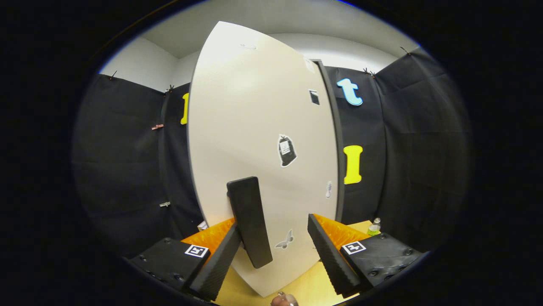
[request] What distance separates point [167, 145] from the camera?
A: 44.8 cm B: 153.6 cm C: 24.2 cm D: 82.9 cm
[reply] D: 82.9 cm
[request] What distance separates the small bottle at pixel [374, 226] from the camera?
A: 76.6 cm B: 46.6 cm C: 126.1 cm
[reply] B: 46.6 cm
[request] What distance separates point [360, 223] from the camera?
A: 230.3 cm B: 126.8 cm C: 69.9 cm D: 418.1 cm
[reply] C: 69.9 cm
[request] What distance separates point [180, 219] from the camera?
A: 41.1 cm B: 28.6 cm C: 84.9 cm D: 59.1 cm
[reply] C: 84.9 cm
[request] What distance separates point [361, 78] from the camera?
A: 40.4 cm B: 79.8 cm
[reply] B: 79.8 cm
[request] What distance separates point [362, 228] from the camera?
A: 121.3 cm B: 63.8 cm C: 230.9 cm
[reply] B: 63.8 cm
